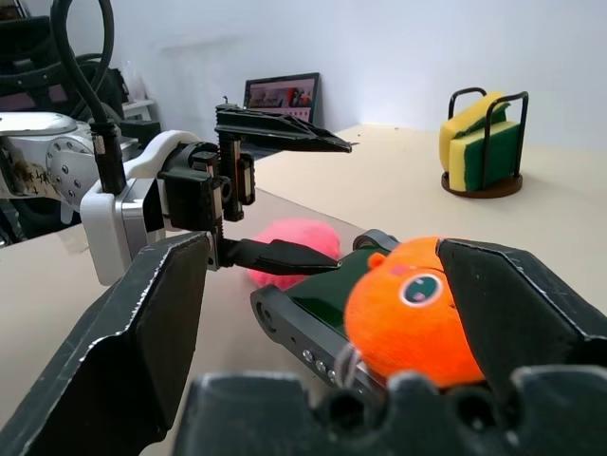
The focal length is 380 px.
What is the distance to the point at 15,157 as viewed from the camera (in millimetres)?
263

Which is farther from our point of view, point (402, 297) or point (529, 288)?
point (402, 297)

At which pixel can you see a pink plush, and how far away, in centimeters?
[305, 231], 36.2 centimeters

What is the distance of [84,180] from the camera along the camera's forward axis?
9.70 inches

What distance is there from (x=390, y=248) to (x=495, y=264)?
209 millimetres

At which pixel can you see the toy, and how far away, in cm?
(408,309), 18.3 cm

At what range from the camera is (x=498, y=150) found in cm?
47.1

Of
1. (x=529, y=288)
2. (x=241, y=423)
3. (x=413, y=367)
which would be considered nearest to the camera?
(x=241, y=423)

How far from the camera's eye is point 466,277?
0.089 metres

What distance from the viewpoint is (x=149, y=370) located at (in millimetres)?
62

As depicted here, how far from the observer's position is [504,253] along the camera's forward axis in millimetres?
75

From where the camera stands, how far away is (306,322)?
235 millimetres

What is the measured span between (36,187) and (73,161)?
5.1cm

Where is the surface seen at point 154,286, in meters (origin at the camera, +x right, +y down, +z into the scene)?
(-0.026, 0.010, 0.066)

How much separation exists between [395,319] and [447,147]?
14.47 inches

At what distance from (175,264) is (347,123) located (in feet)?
2.825

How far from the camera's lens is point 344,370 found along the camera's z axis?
0.198 meters

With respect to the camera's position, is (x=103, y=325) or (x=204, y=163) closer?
(x=103, y=325)

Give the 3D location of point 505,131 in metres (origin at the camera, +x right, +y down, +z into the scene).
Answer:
(0.257, -0.119, 0.463)
